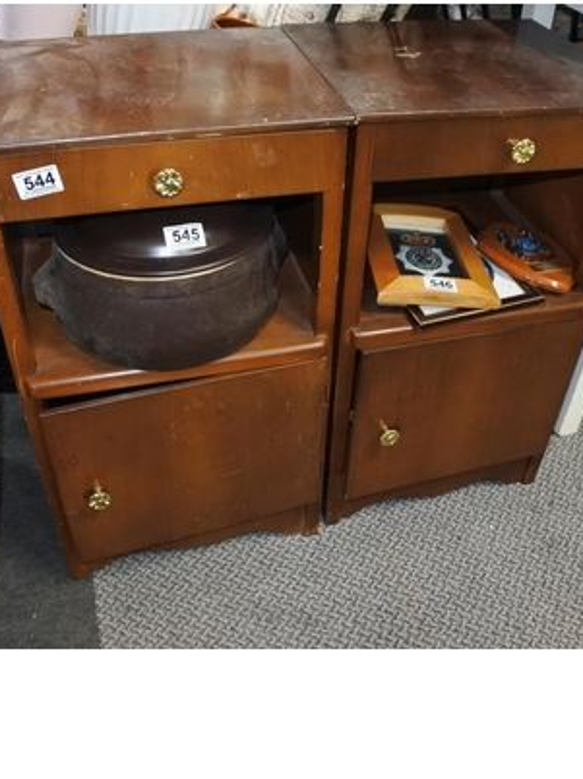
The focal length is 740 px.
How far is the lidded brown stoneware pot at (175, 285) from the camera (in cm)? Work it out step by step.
Edge pixels: (32, 277), (287, 254)
Real size ~ 30.9 cm
Size in pixels = sqrt((287 - 32)**2 + (277 - 254)**2) = 256 px
Distance from the camera = focal length * real size / size in pixels = 740 * 30.9 / 256 = 89.3 cm
